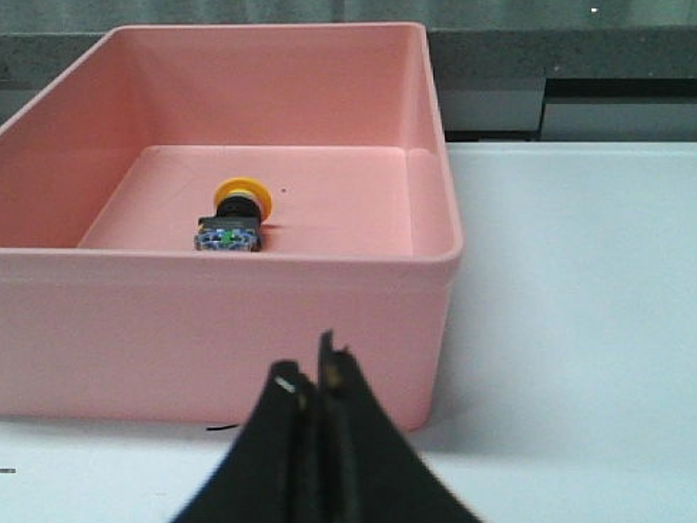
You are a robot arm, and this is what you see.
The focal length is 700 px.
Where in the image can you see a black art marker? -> I'd need a view that shows the black art marker, and this one doesn't.
Find the pink bin and give the pixel. -> (178, 308)
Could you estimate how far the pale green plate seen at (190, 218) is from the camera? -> This image doesn't seem to have a pale green plate in it.
Tell me the distance between pixel (518, 465) and the button seen at (233, 217). -> 215 millimetres
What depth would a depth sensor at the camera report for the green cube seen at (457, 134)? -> I can't spot any green cube.
